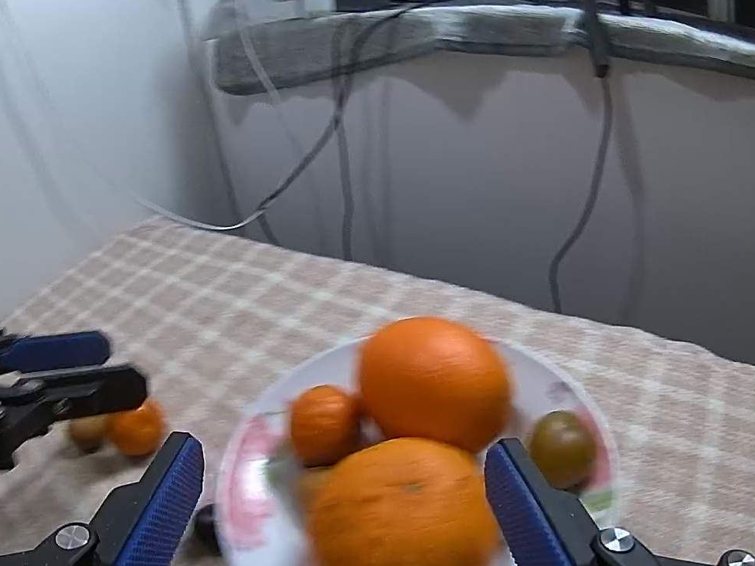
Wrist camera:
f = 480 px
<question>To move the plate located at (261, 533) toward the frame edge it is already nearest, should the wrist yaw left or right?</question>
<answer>right</answer>
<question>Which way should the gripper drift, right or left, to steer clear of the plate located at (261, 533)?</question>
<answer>right</answer>
